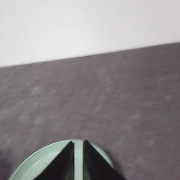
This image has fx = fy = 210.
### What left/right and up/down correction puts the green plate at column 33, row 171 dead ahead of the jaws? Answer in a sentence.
Go 9 centimeters to the left and 22 centimeters down.

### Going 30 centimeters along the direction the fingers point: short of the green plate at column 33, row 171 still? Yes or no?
No.

